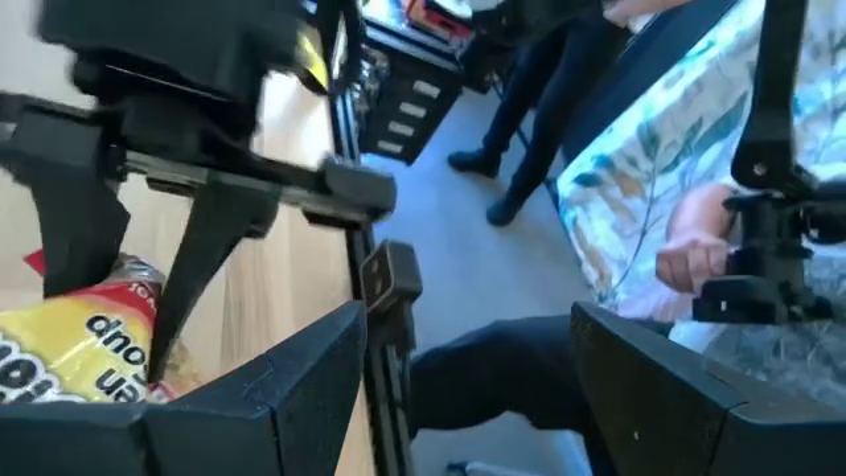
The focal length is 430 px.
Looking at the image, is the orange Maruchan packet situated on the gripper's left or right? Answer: left
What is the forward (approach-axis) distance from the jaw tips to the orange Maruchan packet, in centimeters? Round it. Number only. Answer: 2
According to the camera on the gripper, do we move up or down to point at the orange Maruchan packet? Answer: down
